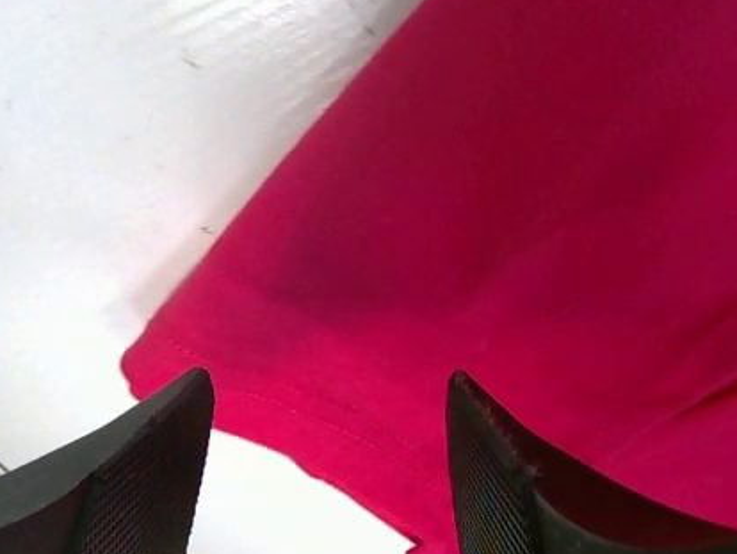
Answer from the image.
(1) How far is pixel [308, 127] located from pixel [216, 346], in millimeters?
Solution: 70 millimeters.
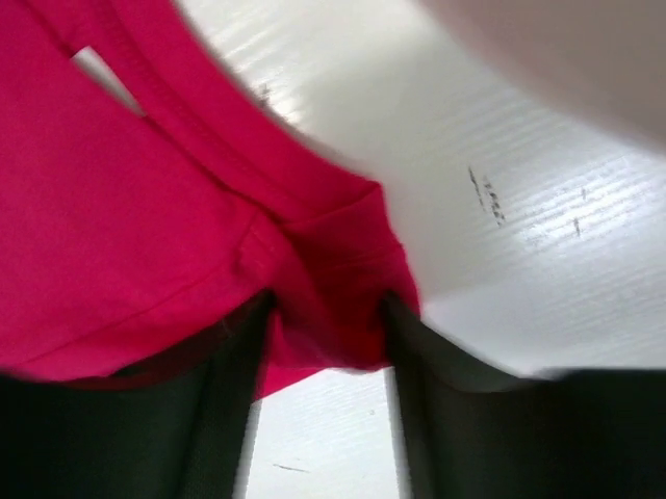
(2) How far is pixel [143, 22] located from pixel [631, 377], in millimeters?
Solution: 140 millimeters.
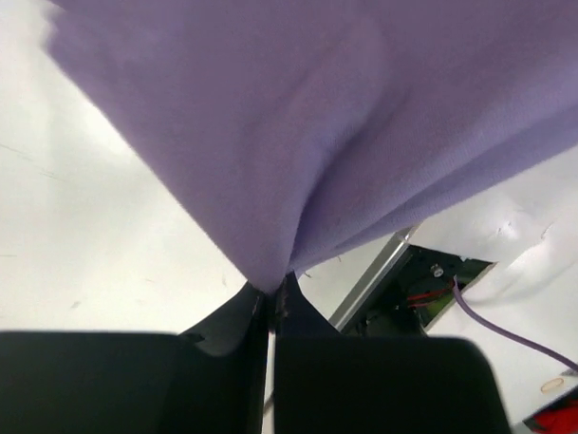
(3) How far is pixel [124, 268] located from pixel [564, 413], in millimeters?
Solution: 1401 millimeters.
